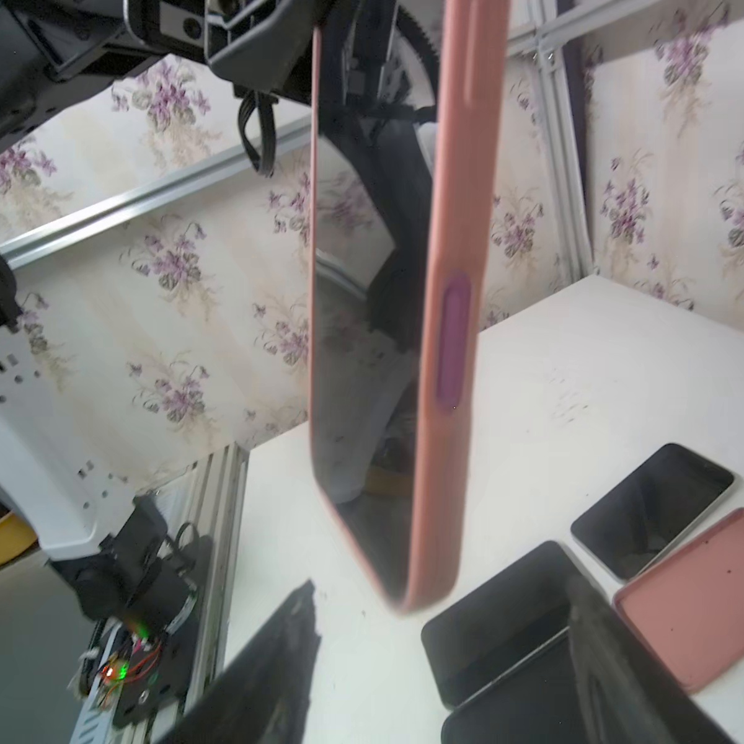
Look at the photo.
In the approach direction, what's the distance between the fingertips and the pink phone case at (705, 606) in centimeters? Answer in a sentence. -> In the gripper's forward direction, the gap from the tips to the pink phone case at (705, 606) measures 15.0 cm.
Q: lateral offset of the pink phone case at (705, 606) from the end effector's fingertips. (in centimeters) Answer in a sentence. -> The arm's lateral step to align the jaws with the pink phone case at (705, 606) is 20.5 cm to the right.
